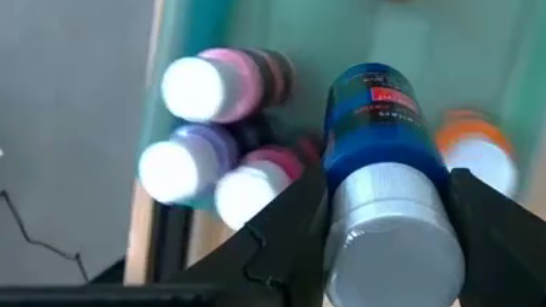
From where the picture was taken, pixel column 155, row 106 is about 0.247 m away.
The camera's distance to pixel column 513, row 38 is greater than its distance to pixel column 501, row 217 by 0.159 m.
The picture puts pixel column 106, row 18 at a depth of 1.284 m.
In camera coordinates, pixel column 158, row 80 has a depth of 0.249 m.
